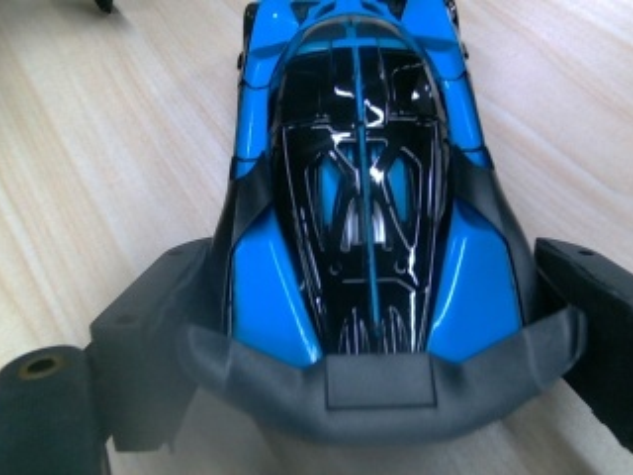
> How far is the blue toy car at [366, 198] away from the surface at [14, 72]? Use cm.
16.7 centimeters
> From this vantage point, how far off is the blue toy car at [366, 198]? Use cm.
7.8 centimeters
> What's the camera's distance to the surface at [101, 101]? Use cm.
15.8 centimeters
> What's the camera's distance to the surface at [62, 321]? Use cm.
11.5 centimeters
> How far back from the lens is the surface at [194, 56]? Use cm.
16.7 centimeters
